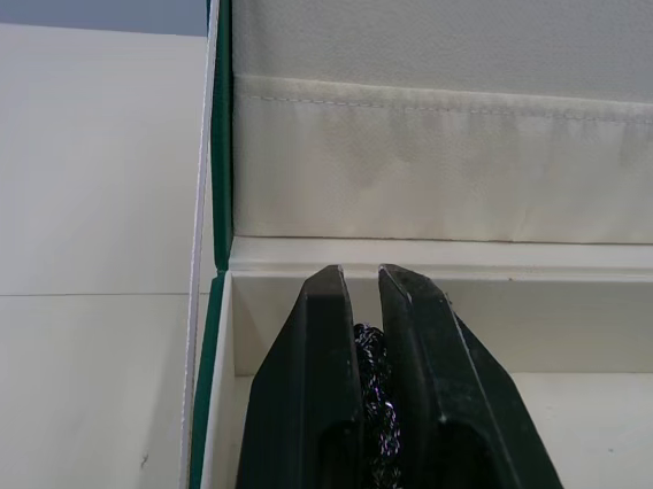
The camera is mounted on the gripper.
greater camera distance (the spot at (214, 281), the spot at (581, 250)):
the spot at (581, 250)
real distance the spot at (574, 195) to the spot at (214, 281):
13 centimetres
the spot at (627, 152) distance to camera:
16 centimetres
